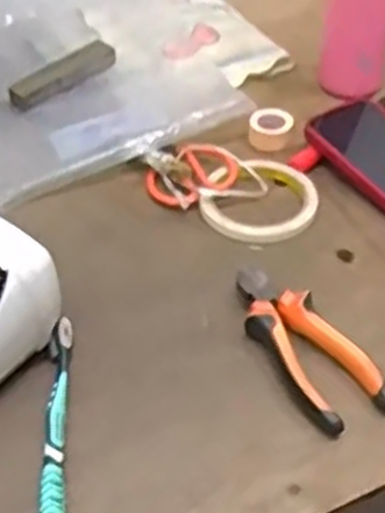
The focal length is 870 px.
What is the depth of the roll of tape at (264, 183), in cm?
72.0
